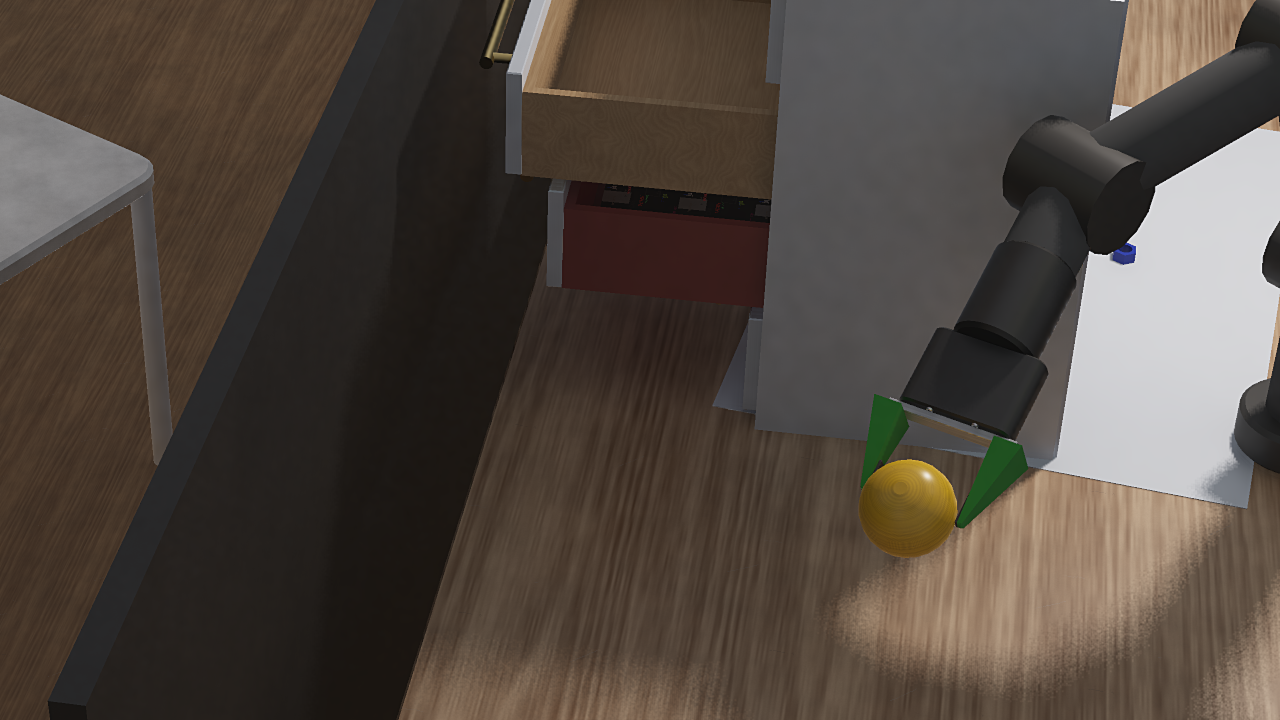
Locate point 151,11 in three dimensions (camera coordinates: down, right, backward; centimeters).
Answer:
(-59.3, -83.1, -462.5)

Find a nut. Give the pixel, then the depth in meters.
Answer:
[1125, 254], 2.379 meters

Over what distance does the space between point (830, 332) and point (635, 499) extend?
0.199 meters

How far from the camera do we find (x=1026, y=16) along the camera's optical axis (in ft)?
6.331

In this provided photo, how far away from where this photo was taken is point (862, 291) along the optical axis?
208.4cm

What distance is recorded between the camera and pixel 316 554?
6.248 feet

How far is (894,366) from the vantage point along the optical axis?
212.1 centimetres

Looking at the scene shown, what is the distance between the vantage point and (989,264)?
1.881 metres

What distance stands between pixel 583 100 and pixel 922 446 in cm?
39.7

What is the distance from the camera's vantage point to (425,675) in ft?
6.330

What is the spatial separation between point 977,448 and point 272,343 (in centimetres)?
68.0

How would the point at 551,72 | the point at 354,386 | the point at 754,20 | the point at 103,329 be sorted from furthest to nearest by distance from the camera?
the point at 103,329
the point at 754,20
the point at 551,72
the point at 354,386

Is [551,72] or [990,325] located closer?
[990,325]

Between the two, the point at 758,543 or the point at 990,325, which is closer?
the point at 990,325

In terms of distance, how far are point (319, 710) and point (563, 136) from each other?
46.5cm

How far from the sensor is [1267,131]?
2577 millimetres

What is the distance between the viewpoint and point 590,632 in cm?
197.2

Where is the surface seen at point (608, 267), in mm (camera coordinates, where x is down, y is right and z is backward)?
(-72, -25, -2117)
